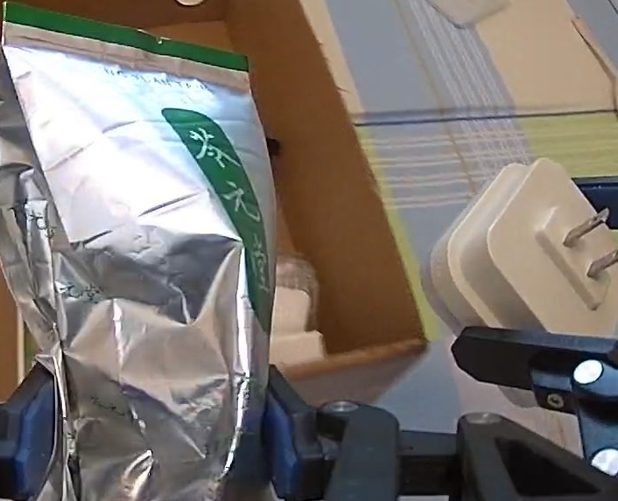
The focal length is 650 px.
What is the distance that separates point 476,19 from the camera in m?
0.587

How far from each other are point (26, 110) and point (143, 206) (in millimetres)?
35

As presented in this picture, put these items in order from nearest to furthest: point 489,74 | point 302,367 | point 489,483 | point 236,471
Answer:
1. point 489,483
2. point 236,471
3. point 302,367
4. point 489,74

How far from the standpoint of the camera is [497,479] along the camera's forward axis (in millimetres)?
81

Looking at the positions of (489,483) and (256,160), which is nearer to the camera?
(489,483)

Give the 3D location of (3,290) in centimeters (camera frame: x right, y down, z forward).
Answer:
(-18.2, 2.6, 36.1)

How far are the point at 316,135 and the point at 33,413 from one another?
269 mm

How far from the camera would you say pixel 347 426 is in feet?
0.346

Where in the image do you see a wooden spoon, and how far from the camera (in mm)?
[610, 82], 595 mm

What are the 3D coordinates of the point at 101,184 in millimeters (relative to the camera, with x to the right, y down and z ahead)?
(-42, -14, 129)

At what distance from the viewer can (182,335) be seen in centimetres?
12.7

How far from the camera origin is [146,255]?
12.8cm

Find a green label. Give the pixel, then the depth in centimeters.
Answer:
[229,187], 14.2 centimeters

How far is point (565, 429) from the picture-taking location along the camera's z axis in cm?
40.8

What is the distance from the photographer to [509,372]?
17.2 cm

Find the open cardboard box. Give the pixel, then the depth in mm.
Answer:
(335, 118), 326 mm

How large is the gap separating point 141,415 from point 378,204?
0.623ft

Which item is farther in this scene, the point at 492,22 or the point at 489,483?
the point at 492,22

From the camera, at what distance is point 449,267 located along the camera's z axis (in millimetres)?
184

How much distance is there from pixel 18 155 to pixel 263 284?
0.061 m
